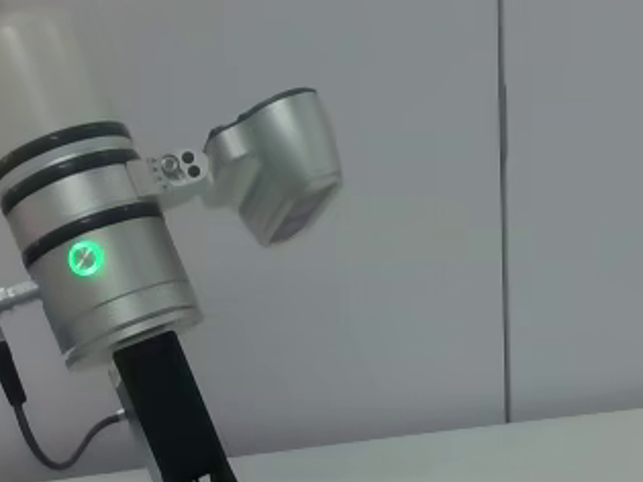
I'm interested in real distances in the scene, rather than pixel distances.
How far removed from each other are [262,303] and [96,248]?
35.9 cm

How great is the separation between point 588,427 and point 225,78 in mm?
331

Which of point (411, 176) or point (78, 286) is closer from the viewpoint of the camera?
point (78, 286)

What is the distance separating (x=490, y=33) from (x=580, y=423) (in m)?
0.267

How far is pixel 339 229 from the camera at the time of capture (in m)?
0.805

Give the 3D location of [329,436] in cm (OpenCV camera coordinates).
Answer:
(0.5, 13.3, 83.5)

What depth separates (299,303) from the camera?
812 millimetres

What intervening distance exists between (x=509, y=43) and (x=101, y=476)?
14.94 inches

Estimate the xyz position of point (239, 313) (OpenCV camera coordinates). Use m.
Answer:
(-0.053, 0.047, 0.807)

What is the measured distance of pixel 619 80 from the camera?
0.816 metres

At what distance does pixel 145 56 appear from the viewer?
76.2 centimetres

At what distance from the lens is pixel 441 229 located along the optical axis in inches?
32.15

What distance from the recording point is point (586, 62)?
2.653 feet

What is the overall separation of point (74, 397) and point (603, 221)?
371 millimetres

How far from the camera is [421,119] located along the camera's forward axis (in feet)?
2.616

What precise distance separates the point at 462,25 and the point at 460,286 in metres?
0.172

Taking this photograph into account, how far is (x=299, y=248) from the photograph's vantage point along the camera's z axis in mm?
803

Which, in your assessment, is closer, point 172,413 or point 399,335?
point 172,413

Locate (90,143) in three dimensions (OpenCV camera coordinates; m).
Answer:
(-0.086, -0.036, 0.465)

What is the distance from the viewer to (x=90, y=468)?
812 mm

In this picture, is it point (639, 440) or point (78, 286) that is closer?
point (78, 286)
